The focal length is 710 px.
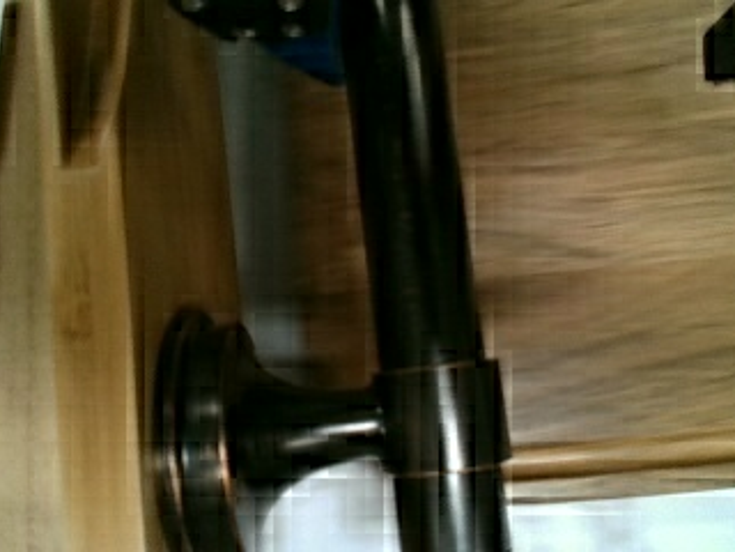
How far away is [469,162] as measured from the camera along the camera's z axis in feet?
0.712

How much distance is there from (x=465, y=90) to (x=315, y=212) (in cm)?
6.0

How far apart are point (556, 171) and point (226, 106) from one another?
0.346ft

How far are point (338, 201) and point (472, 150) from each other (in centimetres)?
4.4

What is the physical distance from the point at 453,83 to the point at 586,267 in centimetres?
7.0

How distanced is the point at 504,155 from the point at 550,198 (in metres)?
0.019

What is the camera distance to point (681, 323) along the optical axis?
210 millimetres

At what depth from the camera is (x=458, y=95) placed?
220 millimetres

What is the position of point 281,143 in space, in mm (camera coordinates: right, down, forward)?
(-27, -41, 222)

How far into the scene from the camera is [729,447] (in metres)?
0.207

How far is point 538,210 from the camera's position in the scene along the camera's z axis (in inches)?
8.44

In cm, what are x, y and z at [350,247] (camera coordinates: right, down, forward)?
(-0.5, -0.9, 21.6)

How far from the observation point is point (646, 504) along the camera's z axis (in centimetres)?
21.6

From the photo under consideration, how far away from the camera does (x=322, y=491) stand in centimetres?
21.9

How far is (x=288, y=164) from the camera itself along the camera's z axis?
221 mm

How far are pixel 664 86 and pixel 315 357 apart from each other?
0.448ft

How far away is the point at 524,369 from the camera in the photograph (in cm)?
21.0

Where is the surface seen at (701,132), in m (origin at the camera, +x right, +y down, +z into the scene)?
(0.103, -0.044, 0.216)
